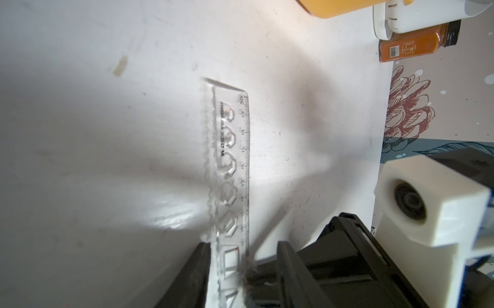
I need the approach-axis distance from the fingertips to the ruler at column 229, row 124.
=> 0.032 metres
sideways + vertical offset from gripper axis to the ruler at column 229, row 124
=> left: 0.009 metres and up: 0.056 metres
